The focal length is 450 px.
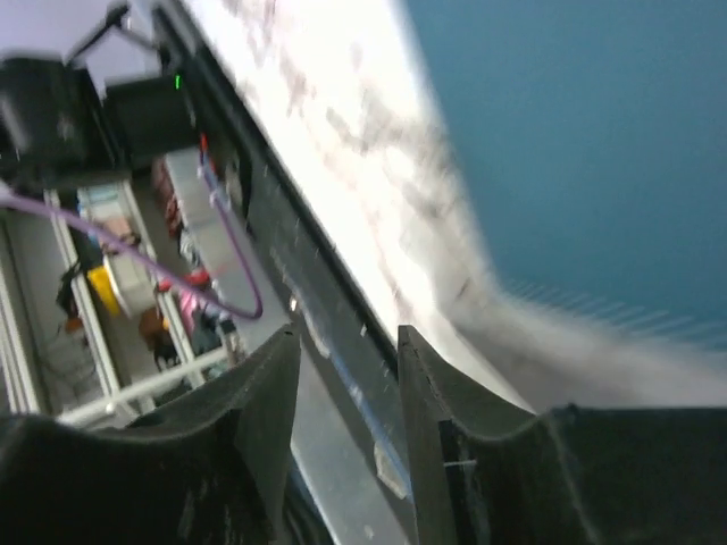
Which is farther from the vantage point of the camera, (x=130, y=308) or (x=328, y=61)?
(x=130, y=308)

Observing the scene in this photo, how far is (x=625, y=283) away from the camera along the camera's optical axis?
8.8cm

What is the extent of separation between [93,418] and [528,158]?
2.112m

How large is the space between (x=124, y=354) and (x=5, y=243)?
81.7cm

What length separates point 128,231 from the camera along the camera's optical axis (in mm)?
2228

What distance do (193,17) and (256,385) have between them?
11.91 inches

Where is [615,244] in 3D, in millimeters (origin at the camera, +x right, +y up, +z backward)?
(49, 6, -87)

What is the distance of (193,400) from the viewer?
85mm

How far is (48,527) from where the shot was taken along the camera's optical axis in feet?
0.129

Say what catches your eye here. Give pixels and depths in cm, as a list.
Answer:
- teal card holder [591,136]: 8.3 cm

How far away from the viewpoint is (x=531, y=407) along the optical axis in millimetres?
131

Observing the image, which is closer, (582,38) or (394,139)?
(582,38)

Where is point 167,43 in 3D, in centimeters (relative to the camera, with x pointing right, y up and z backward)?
(-16.4, 19.1, -36.3)

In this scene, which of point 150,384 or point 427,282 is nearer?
point 427,282

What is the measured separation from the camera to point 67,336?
2.046 metres

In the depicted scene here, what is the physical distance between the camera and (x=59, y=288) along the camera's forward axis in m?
2.071

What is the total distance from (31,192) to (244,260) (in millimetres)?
182

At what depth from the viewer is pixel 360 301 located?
23.0 centimetres
